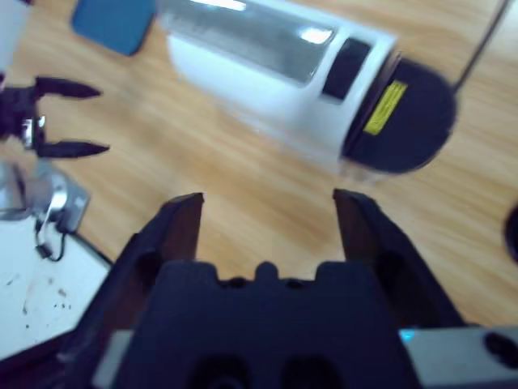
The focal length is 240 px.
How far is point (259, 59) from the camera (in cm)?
19.8
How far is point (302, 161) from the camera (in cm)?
40.4
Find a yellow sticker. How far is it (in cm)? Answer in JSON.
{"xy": [392, 95], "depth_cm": 21.5}
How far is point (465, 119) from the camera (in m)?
0.339
